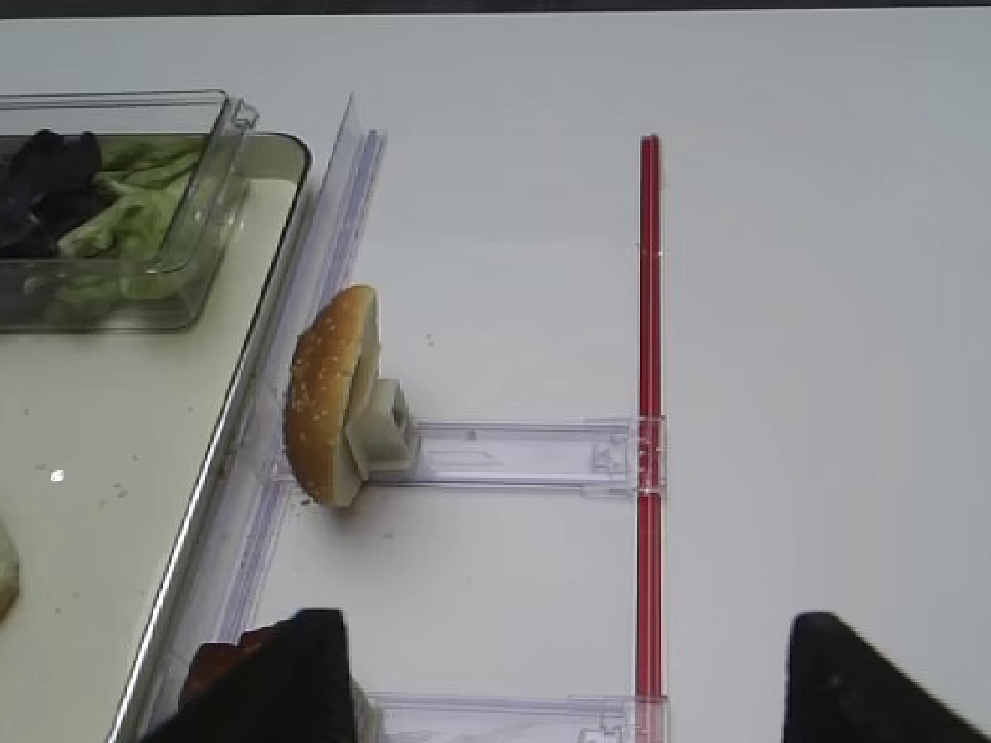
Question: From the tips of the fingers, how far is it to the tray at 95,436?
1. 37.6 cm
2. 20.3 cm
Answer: 1.

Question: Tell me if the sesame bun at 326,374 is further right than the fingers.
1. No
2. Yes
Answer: 1.

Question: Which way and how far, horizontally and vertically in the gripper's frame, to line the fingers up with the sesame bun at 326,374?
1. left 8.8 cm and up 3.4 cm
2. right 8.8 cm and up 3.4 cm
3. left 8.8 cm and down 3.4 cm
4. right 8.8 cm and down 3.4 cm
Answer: 3.

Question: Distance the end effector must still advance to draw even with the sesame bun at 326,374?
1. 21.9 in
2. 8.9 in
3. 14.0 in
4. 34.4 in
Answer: 2.

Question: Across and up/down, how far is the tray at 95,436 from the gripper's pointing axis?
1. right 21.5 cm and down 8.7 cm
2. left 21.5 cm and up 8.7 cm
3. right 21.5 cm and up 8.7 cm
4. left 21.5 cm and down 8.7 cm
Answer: 4.

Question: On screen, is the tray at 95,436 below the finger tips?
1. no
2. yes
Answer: 1.

